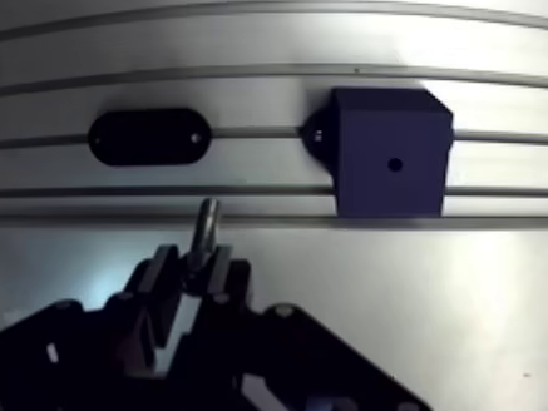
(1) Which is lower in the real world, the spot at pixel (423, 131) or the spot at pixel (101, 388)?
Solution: The spot at pixel (423, 131).
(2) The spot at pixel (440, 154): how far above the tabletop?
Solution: Around 6.8 cm.
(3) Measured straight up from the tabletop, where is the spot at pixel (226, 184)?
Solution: Around 0.0 cm.
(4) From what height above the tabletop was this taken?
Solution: Around 36.5 cm.
